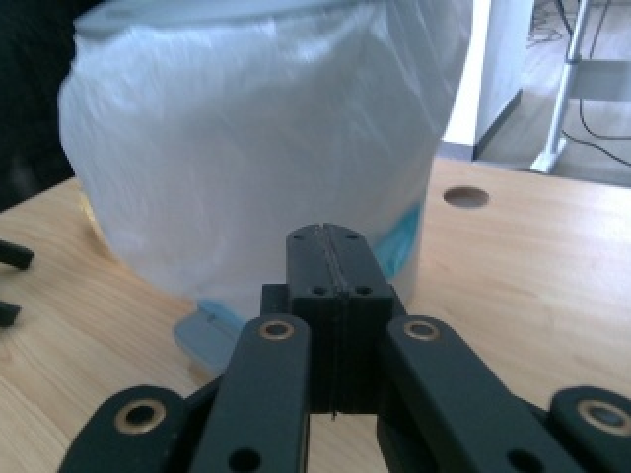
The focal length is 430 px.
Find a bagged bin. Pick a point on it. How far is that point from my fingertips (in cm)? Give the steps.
Where the fingertips would meet: pixel (319, 261), depth ≈ 11.2 cm
Bagged bin: pixel (255, 113), depth ≈ 17.1 cm
Forward = object depth - fingertip depth = 17.1 - 11.2 = 5.9 cm
Right of the fingertips ≈ -2.1 cm
Down from the fingertips ≈ -5.6 cm
Total distance = √(forward² + right² + down²) = √(5.9² + (-2.1)² + (-5.6)²) = 8.4 cm
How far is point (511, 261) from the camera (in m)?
0.39
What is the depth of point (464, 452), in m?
0.05
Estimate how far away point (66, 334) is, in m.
0.39
